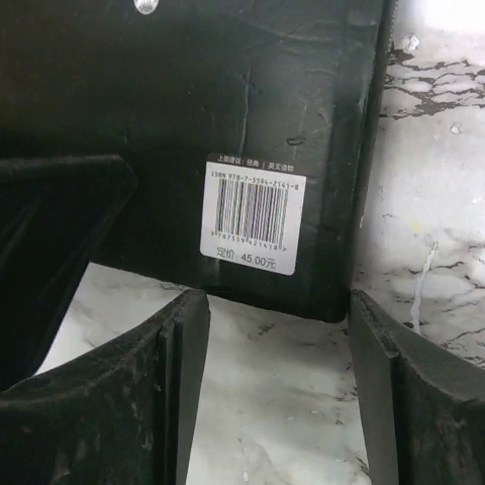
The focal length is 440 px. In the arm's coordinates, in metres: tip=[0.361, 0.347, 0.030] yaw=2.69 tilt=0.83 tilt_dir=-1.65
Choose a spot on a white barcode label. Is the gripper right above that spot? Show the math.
White barcode label: at (253, 196)
Spot straight below the gripper: (277, 301)
Gap right in the picture ≈ -0.005 m
Gap up in the picture ≈ 0.034 m
Picture right, in the arm's axes = (cos(yaw), sin(yaw)) = (cos(2.69), sin(2.69)) = (-0.900, 0.436)
Picture up, in the arm's axes = (-sin(yaw), cos(yaw)) = (-0.436, -0.900)
Move = gap right × picture right + gap up × picture up = -0.005 × (-0.900, 0.436) + 0.034 × (-0.436, -0.900) = (-0.010, -0.033) m
Goal = tip + move = (0.361, 0.347) + (-0.010, -0.033) = (0.351, 0.314) m
Length of the move = √((-0.010)² + (-0.033)²) = 0.034 m
Lined up (within 0.02 m)? 0.034 ≥ 0.02, so no
